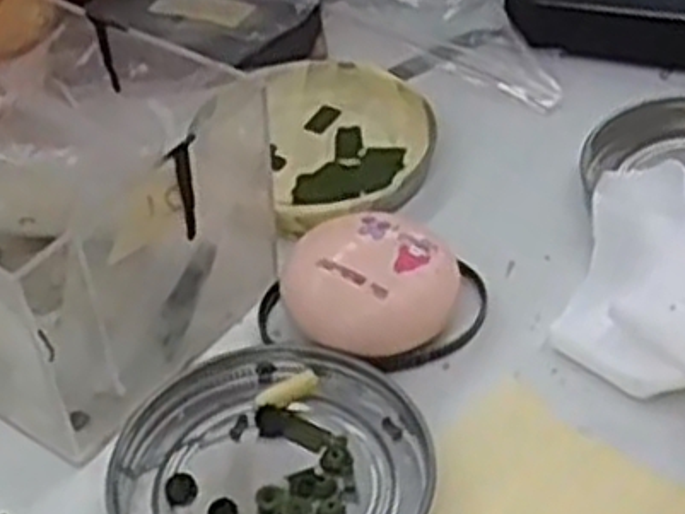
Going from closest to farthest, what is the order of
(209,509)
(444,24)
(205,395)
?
(209,509)
(205,395)
(444,24)

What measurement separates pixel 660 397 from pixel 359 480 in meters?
0.083

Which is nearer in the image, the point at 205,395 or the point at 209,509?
the point at 209,509

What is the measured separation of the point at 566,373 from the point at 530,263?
0.045 meters

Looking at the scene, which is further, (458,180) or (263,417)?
(458,180)

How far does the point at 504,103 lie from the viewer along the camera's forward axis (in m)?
0.410

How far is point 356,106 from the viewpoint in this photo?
41.3 centimetres

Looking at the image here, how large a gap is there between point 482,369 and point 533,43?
0.493 ft

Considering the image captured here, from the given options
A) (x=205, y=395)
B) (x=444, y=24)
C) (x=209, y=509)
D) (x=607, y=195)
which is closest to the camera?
(x=209, y=509)

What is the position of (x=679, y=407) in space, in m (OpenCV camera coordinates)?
(0.089, 0.040, 0.312)

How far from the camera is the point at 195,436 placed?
314 millimetres

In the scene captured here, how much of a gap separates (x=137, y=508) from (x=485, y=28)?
230 mm

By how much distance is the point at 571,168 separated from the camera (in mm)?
378

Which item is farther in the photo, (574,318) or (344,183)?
(344,183)

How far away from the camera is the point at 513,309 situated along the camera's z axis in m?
0.345

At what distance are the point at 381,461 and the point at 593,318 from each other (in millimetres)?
72

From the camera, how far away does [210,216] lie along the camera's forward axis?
1.159 ft

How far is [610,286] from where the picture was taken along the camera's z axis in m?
0.335

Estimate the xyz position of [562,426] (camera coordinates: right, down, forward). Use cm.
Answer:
(5.8, 4.5, 31.3)

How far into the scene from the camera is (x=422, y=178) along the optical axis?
1.246 ft

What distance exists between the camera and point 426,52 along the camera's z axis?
42.7cm

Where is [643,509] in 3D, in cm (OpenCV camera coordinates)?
(7.4, 6.3, 29.2)
